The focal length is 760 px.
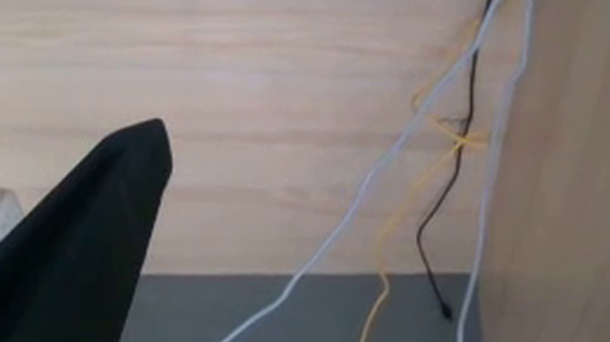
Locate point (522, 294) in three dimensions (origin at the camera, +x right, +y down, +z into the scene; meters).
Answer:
(0.260, 0.147, 0.904)

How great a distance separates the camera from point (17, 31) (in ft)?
3.211

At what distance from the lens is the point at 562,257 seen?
0.744 meters

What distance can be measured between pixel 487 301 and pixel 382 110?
335 mm

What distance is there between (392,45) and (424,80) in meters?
0.069

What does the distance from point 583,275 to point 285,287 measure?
25.68 inches

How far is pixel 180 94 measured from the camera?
103.0 cm

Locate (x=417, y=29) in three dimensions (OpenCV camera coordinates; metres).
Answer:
(0.137, -0.168, 0.921)

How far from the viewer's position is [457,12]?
89.9 cm

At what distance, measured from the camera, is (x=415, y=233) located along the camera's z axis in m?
1.192

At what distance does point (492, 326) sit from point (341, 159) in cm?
32.0

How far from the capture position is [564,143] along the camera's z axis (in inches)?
29.01

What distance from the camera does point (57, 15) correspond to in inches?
37.65

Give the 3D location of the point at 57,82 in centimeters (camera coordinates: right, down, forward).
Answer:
(-30.2, -11.0, 103.0)

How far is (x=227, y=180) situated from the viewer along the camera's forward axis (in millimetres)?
1141

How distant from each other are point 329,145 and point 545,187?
349 mm

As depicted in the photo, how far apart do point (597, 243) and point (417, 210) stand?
520 mm

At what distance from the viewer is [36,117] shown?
42.46 inches
